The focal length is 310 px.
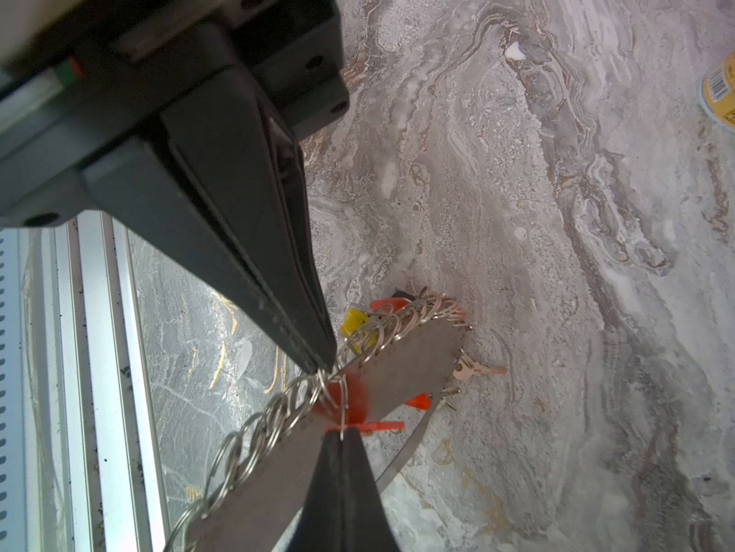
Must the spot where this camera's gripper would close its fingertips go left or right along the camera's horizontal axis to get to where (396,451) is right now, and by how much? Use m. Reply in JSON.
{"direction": "right", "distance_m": 0.028}

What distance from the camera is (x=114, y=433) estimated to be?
211mm

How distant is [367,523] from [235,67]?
9.3 centimetres

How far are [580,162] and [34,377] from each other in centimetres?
46.6

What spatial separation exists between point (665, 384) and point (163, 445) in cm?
35.3

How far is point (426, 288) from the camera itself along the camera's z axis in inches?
9.69

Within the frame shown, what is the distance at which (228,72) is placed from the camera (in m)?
0.06

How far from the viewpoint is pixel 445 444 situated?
0.22 meters

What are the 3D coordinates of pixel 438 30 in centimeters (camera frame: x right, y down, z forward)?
(6.9, -23.1, 31.3)

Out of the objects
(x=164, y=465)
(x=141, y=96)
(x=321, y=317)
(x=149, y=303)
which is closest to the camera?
(x=141, y=96)

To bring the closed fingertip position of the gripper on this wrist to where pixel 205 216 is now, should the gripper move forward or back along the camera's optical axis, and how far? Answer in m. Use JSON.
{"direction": "back", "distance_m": 0.021}

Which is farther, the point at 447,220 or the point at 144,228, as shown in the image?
the point at 447,220

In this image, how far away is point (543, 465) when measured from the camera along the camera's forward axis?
21.9 centimetres

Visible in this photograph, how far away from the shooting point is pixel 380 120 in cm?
28.4

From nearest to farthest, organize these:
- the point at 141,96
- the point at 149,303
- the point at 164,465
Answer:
the point at 141,96 < the point at 164,465 < the point at 149,303

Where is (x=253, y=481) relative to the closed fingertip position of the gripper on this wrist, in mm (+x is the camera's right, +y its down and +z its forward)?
(-29, 16, 8)

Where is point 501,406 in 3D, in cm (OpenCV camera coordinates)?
(9.2, 8.5, 22.7)

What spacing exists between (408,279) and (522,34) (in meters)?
0.26

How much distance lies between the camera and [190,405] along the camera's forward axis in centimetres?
21.7

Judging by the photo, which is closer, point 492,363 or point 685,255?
point 492,363

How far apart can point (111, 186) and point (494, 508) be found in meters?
0.26

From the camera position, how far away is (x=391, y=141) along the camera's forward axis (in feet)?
0.91

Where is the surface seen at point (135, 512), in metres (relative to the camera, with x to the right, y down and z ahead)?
(-0.157, 0.149, 0.200)

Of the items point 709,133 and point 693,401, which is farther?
point 709,133

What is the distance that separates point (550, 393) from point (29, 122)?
0.28m

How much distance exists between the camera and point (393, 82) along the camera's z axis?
11.63 inches

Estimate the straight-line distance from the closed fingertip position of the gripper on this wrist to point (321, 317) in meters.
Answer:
0.04
